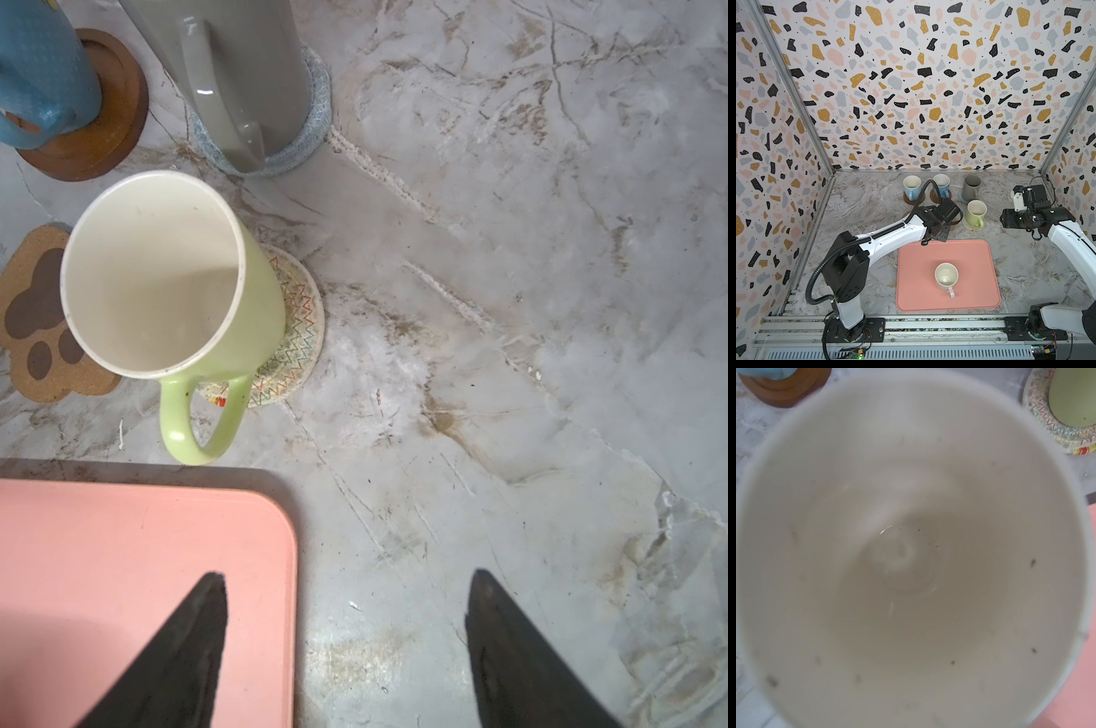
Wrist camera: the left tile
Input: How far is it from the fingertips to the paw coaster located at column 31, row 316 (m)? Answer in JSON.
Output: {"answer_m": 0.308}
Input: What's the left-right and up-down distance between where the gripper is pointing and the green mug located at column 151, row 285 (m)? Answer in JSON. Use signs: + is right and up.
Output: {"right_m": -0.107, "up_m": 0.023}
Input: Tell me the distance from the camera to the green mug located at column 151, row 285. Give it in m. Answer in JSON.
Output: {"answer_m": 0.222}
